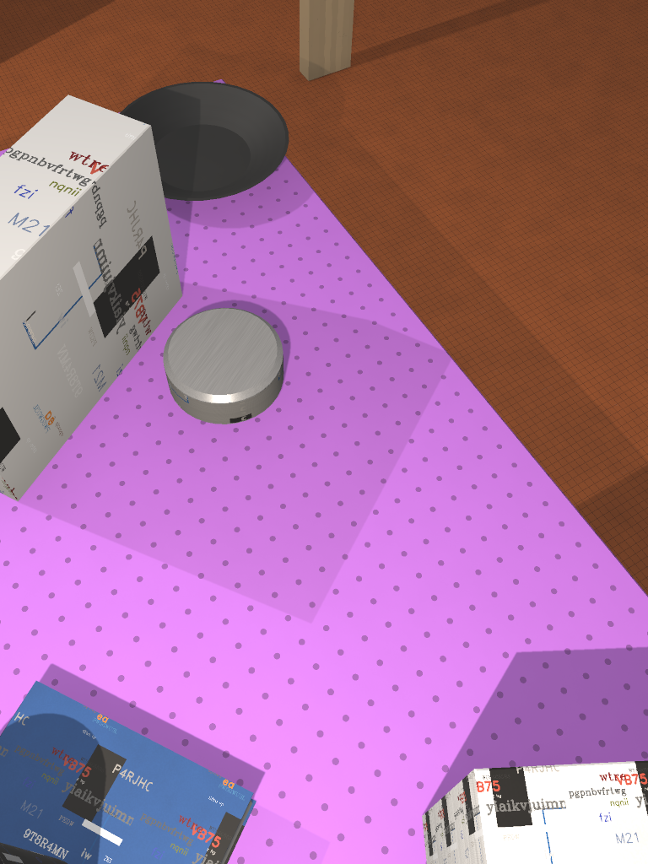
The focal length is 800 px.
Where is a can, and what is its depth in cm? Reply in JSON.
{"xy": [224, 365], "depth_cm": 56.0}
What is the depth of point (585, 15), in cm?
199.4
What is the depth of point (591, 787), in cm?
30.9
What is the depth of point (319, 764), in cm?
45.8
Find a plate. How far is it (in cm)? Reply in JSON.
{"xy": [211, 138], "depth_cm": 73.3}
